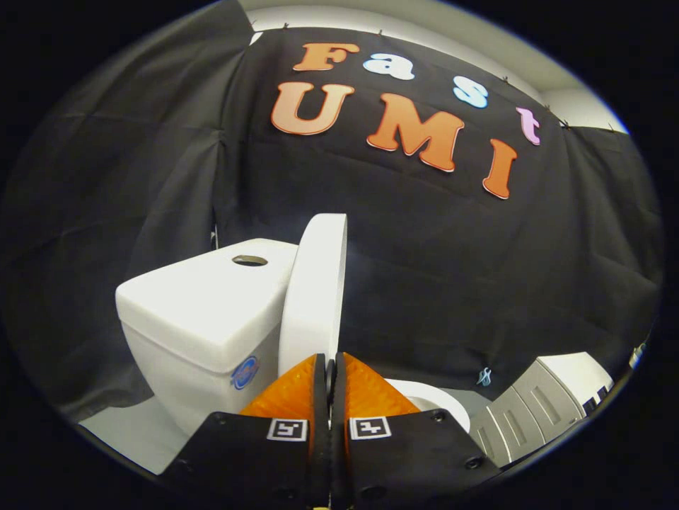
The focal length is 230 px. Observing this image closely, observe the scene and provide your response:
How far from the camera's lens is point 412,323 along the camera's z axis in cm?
108.2

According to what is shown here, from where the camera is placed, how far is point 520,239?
0.951 metres

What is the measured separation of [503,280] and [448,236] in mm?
451

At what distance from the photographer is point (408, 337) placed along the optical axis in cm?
110.2

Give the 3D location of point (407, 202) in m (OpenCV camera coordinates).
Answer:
(0.300, -0.263, 0.966)

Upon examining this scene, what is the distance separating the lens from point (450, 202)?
3.111ft

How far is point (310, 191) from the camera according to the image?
3.273 ft

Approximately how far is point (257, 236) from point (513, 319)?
154.2 centimetres

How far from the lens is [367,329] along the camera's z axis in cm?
111.2

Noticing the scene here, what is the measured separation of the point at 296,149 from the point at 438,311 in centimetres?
112.1

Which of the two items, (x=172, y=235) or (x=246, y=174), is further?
(x=246, y=174)

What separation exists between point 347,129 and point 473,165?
622 mm

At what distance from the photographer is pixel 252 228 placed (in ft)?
3.534

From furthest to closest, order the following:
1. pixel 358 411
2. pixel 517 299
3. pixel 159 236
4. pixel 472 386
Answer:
pixel 472 386
pixel 517 299
pixel 159 236
pixel 358 411

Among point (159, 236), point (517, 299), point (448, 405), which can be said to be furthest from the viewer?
point (517, 299)

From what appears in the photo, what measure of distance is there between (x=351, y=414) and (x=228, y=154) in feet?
4.107

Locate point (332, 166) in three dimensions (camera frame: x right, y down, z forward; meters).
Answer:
(-0.026, -0.453, 0.960)

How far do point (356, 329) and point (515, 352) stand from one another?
3.750ft

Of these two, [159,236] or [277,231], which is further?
[277,231]

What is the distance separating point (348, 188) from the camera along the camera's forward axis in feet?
3.206

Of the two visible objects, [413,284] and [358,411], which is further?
[413,284]

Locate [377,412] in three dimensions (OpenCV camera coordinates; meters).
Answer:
(0.017, 0.077, 0.076)

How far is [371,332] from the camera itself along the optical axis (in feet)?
3.651
